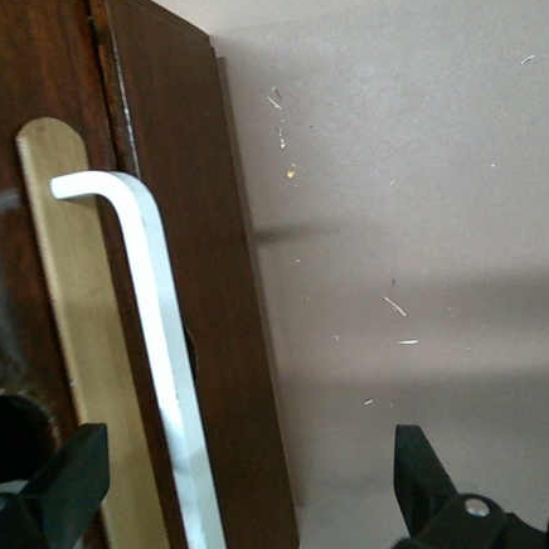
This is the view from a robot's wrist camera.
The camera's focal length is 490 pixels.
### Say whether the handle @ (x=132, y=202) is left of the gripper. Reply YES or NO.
YES

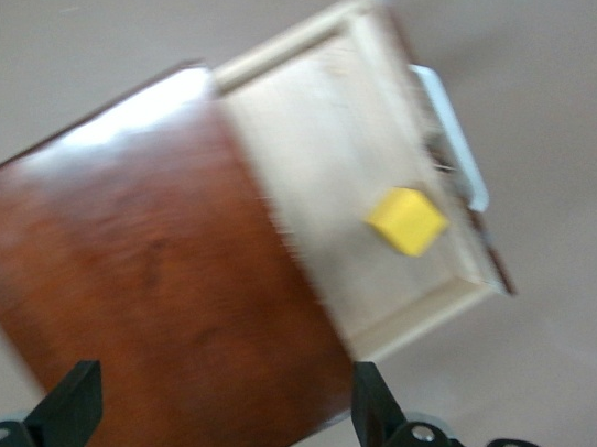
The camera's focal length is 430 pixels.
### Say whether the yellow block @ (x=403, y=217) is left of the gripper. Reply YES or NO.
NO

